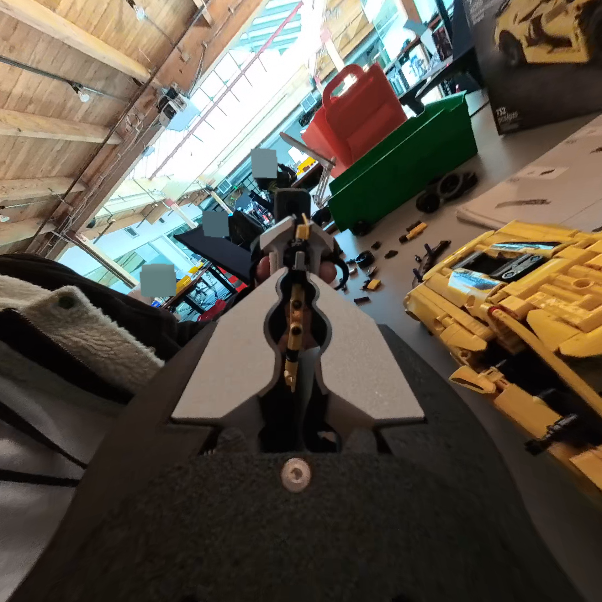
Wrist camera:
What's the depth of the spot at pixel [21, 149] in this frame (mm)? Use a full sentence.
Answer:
From where the picture was taken, the spot at pixel [21, 149] is about 3373 mm away.
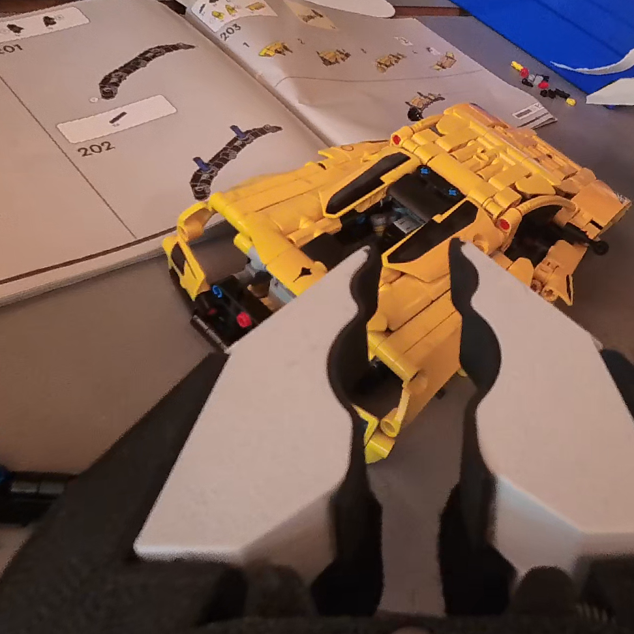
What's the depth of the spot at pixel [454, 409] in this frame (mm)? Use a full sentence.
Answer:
From where the picture was taken, the spot at pixel [454, 409] is about 223 mm away.
